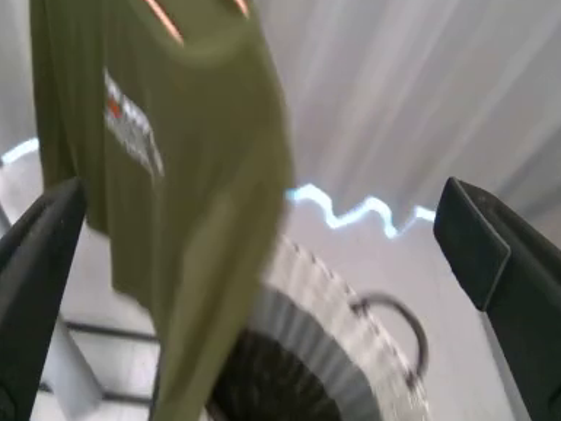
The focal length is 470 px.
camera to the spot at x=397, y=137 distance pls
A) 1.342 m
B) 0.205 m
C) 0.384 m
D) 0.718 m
A
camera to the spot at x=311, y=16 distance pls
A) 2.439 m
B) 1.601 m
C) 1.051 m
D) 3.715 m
C
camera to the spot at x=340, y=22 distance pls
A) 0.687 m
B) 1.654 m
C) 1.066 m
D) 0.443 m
C
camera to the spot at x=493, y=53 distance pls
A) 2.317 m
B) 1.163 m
B
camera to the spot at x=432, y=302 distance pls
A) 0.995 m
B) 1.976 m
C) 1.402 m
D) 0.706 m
C
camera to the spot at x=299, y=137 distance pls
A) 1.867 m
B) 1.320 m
B
